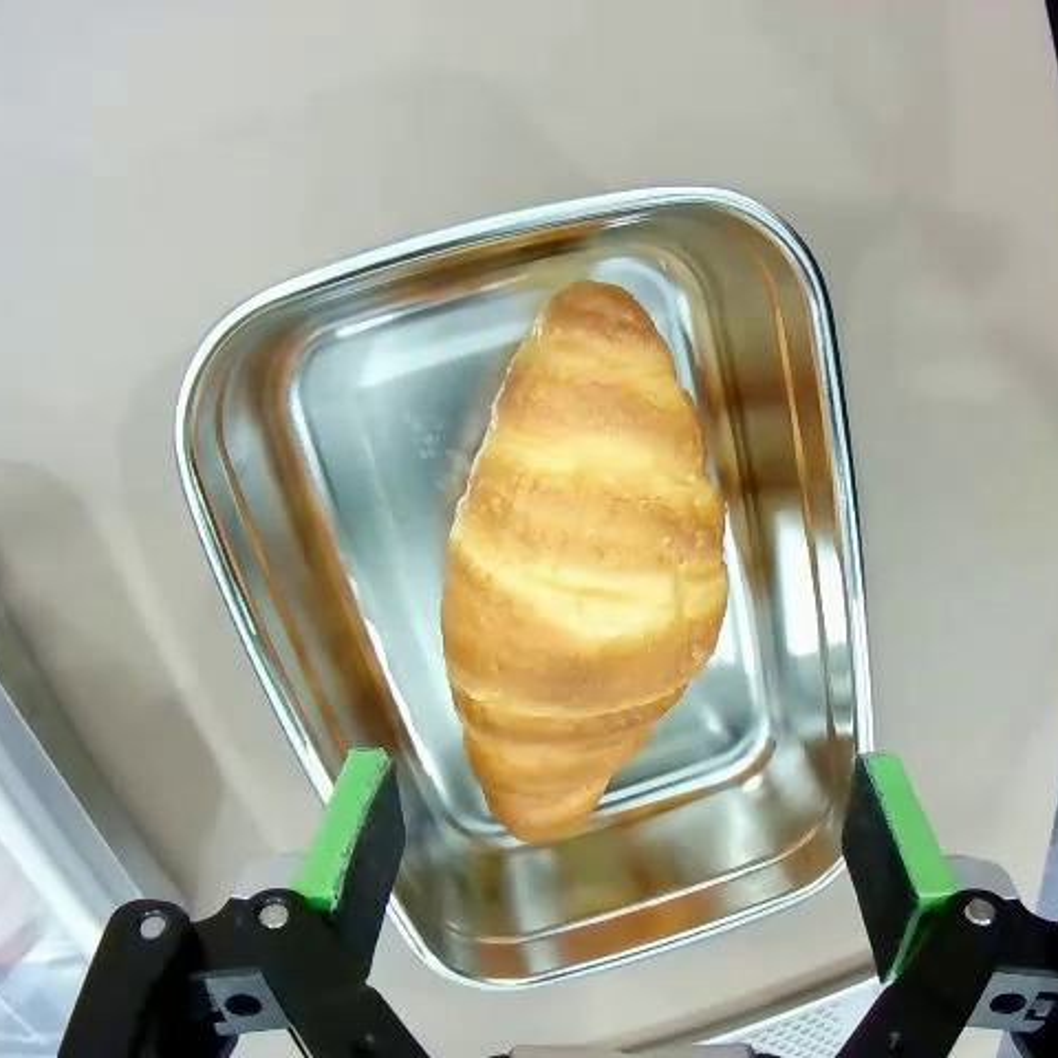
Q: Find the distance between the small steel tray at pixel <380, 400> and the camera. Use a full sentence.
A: The z-distance from the camera to the small steel tray at pixel <380, 400> is 186 mm.
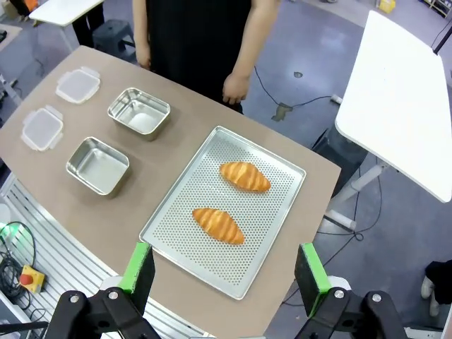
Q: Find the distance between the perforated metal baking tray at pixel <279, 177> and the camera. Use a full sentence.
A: The z-distance from the camera to the perforated metal baking tray at pixel <279, 177> is 722 mm.
